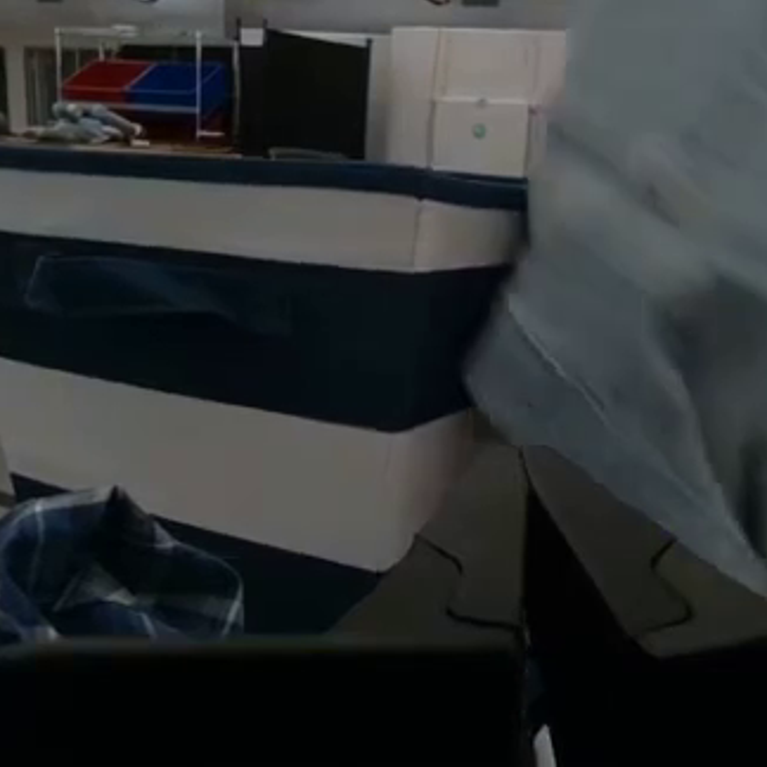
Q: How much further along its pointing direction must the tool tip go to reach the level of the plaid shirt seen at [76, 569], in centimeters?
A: 6.3 cm.
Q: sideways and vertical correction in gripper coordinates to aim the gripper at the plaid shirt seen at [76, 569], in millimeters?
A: 105 mm to the left; 61 mm down.
